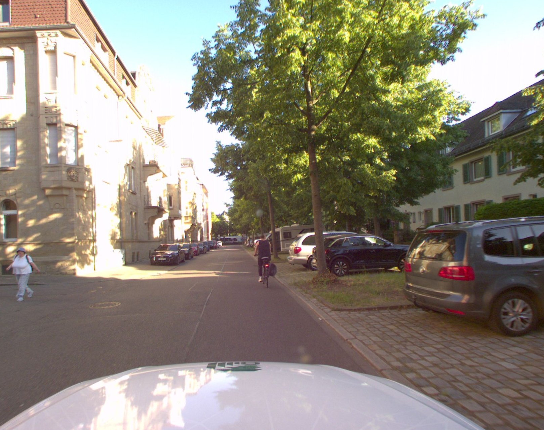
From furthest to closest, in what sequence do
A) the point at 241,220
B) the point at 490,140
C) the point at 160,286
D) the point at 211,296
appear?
the point at 241,220 > the point at 160,286 > the point at 490,140 > the point at 211,296

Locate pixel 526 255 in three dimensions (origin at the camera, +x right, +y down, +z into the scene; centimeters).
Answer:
(359, 60, 518)

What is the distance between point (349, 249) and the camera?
12.7 m

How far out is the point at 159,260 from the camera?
20.8 meters

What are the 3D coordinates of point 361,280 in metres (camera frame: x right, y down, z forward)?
(2.54, 1.90, 9.80)

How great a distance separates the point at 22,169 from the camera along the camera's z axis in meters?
14.7

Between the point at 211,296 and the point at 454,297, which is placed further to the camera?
the point at 211,296

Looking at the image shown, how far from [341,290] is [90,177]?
14150mm

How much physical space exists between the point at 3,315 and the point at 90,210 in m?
10.8

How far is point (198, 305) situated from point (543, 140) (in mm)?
8656

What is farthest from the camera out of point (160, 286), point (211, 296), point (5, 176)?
point (5, 176)

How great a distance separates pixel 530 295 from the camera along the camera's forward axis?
17.0 ft

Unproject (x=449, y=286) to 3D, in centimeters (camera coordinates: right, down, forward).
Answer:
(260, 107, 520)

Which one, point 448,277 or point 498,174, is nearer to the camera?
point 448,277

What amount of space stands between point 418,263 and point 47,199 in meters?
16.3

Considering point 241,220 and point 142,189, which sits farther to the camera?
point 241,220

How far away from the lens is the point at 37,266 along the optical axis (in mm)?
9402

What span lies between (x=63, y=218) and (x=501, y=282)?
1671 cm

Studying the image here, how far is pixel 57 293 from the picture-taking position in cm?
990

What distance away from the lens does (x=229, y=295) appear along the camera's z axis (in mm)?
8344

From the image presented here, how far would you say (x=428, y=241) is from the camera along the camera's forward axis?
5.90m

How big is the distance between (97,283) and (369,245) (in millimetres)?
10796

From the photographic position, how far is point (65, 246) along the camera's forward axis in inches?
579
